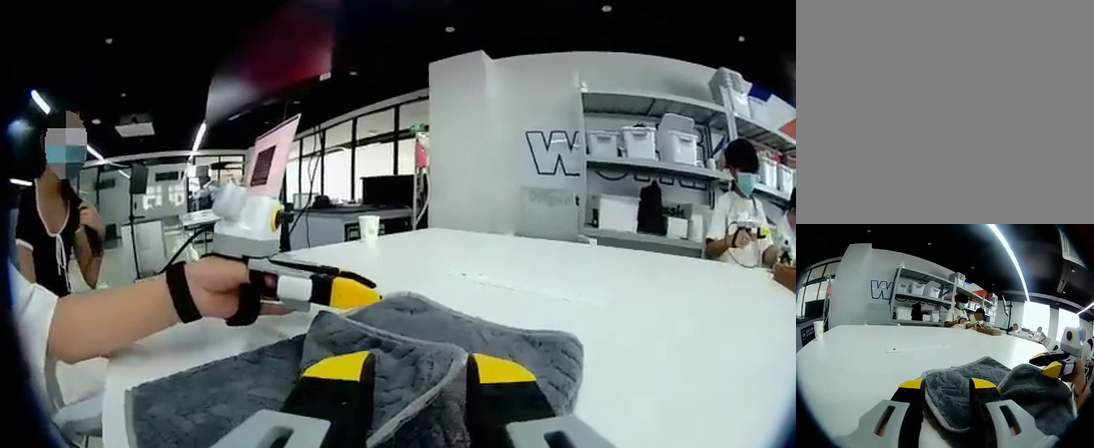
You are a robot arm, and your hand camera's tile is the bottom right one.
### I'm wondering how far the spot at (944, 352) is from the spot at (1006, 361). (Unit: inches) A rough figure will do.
10 in.

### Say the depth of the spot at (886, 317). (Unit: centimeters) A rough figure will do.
153 cm.

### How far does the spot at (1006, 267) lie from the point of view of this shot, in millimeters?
2106 mm.

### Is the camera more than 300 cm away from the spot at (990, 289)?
Yes.

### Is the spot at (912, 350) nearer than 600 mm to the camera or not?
Yes.

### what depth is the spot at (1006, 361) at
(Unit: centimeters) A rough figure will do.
34 cm.

